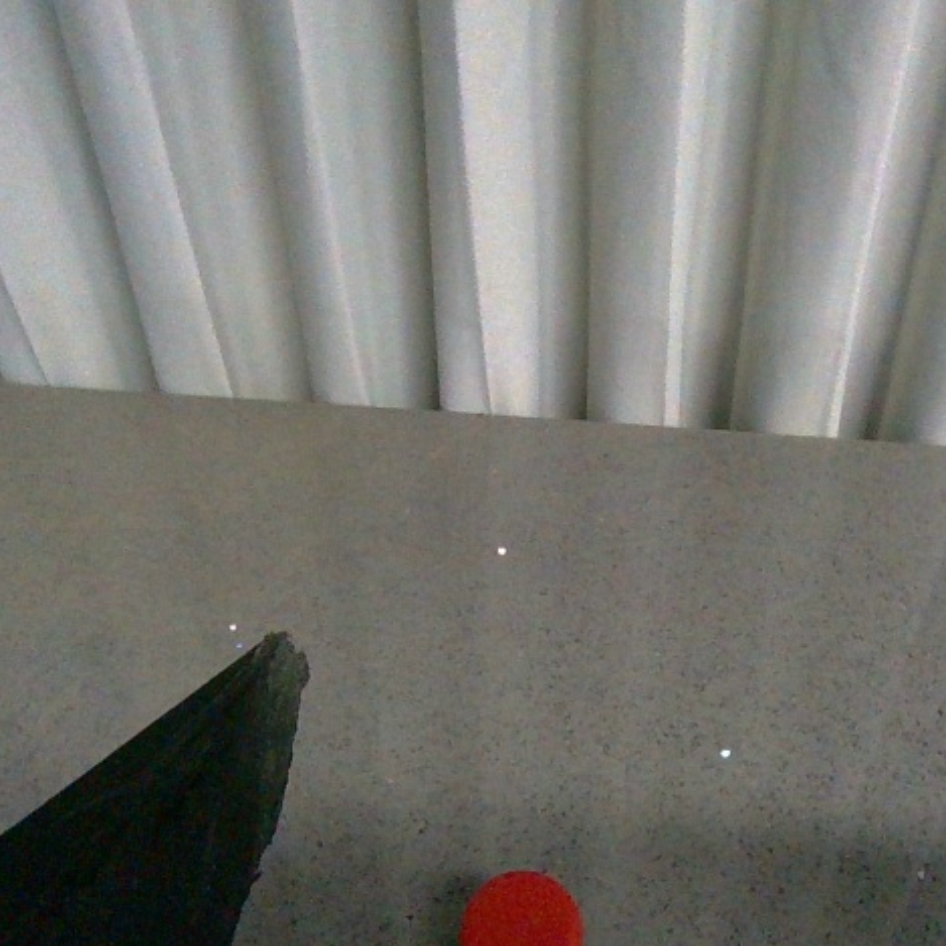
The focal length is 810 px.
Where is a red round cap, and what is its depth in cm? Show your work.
Location: (525, 918)
Edge pixels: (460, 918), (581, 918)
Size in the image = 581 - 460 = 121 px
Real size ≈ 3.8 cm
Depth = focal length * real size / size in the image = 810 * 3.8 / 121 = 25.4 cm
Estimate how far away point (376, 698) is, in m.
0.425
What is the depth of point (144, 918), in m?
0.070
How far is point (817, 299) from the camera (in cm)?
61.3
